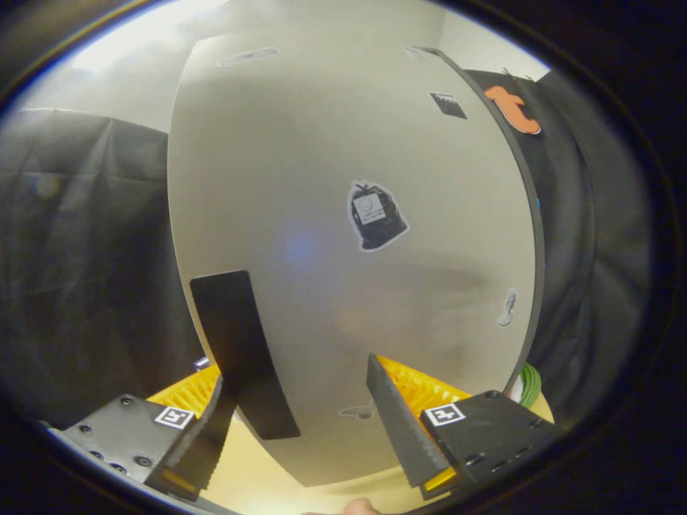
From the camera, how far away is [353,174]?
148 mm

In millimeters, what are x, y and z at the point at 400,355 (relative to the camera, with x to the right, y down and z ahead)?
(44, 81, 155)

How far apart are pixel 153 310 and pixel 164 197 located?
44.4 centimetres

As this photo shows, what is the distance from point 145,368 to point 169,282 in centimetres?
34.3

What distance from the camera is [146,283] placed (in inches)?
20.53

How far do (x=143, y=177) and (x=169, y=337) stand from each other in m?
0.63

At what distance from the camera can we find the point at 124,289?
0.45m

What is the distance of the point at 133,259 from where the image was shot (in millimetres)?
493

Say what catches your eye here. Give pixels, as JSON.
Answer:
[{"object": "black strip handle", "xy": [238, 343]}, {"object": "shoe cabinet door", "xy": [307, 214]}]

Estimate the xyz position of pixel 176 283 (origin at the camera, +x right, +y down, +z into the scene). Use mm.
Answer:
(-541, 94, 621)

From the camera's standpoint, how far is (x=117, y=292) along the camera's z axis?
1.395 ft

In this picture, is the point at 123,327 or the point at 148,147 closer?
the point at 123,327

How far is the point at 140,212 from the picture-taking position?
0.53m

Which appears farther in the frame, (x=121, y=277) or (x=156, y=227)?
(x=156, y=227)

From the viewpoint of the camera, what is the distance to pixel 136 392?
0.36 metres

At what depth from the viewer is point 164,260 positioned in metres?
0.59

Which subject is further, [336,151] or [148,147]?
[148,147]

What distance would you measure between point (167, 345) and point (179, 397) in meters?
0.69
